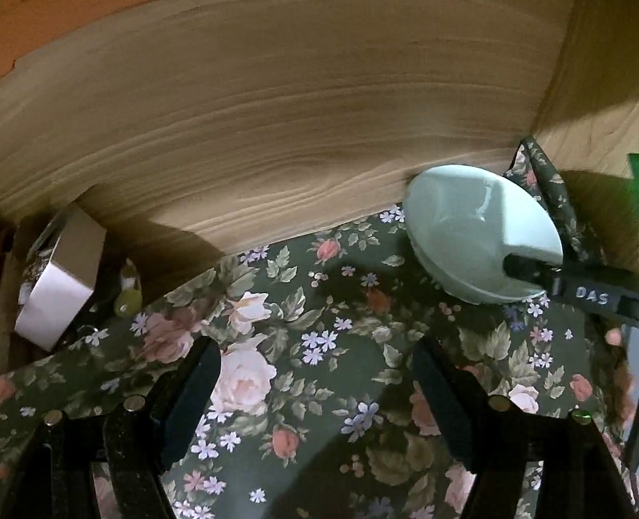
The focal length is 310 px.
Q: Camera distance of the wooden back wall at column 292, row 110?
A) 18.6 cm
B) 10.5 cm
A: A
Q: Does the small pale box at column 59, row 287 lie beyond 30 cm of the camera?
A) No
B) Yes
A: A
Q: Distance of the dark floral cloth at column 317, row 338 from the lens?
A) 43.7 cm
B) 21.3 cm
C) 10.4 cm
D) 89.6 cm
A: B
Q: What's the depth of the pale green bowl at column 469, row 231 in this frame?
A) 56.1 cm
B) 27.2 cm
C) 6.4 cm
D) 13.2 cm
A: B
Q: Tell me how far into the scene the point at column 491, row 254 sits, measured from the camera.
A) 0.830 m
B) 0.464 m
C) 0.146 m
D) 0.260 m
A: D
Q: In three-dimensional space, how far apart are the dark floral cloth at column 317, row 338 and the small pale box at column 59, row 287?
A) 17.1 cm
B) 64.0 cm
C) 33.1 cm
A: A
